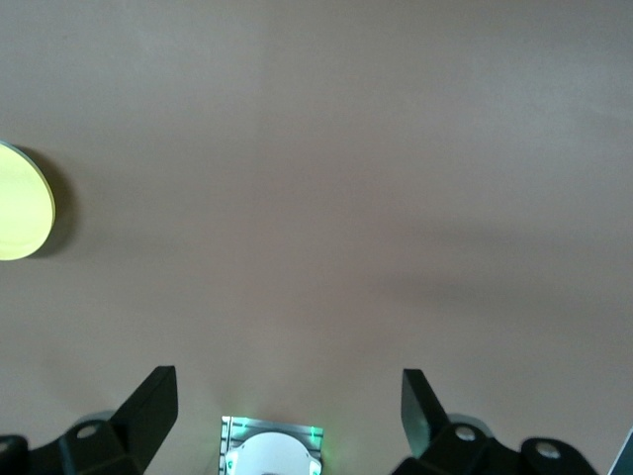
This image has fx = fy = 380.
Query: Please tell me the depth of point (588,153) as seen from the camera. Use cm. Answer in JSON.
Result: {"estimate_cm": 57.0}
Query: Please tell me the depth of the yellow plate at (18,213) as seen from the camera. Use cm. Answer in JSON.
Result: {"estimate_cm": 60.3}
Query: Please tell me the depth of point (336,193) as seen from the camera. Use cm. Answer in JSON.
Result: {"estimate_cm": 59.4}
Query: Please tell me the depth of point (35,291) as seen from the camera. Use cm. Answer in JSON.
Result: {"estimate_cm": 65.5}
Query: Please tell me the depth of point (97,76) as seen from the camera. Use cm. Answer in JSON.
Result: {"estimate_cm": 55.1}
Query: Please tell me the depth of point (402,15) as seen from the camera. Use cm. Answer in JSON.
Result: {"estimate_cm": 52.0}
